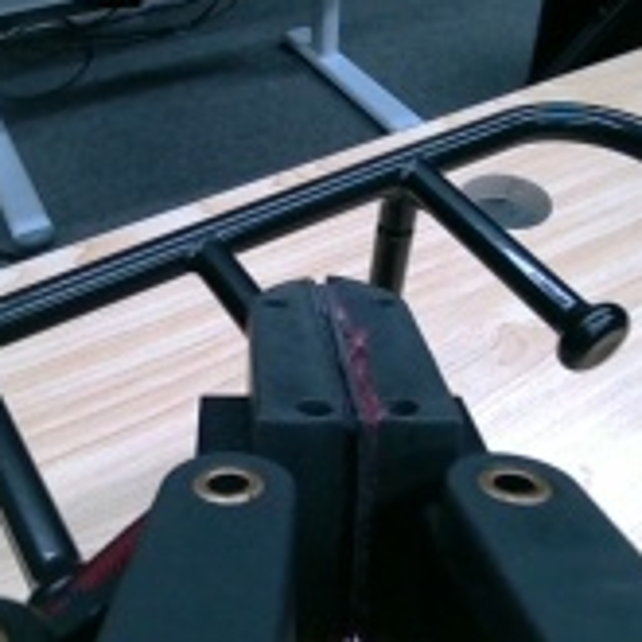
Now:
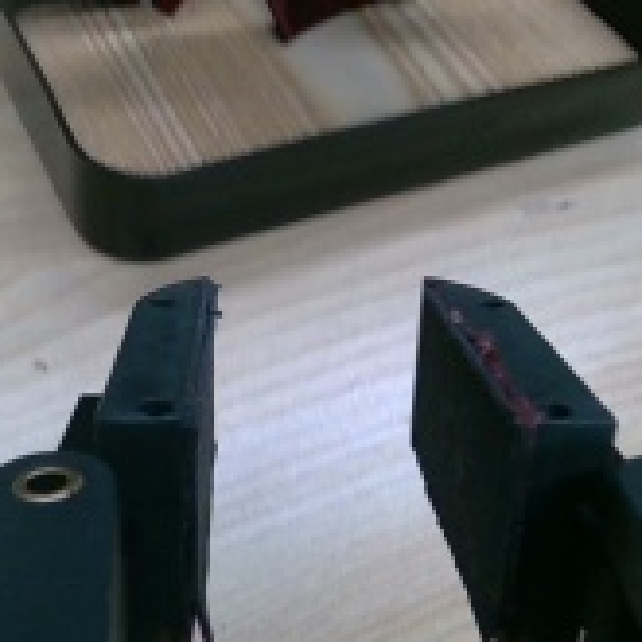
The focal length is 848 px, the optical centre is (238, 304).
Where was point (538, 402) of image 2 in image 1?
on the gripper
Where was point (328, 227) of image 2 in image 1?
out of view
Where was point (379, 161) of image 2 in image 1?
out of view
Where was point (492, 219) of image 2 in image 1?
out of view
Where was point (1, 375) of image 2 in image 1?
out of view
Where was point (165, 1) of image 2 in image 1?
out of view
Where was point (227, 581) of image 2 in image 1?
out of view
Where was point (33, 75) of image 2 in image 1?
out of view
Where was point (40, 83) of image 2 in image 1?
out of view
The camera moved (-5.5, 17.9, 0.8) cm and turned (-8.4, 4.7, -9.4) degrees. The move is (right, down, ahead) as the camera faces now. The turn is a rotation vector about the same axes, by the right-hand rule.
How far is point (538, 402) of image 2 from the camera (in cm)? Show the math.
Match in image 1: it moves with the camera, so can't triangulate
Estimated depth: about 7.6 cm
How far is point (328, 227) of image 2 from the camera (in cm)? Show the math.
Match in image 1: out of view, so can't triangulate
Estimated depth: about 22.4 cm
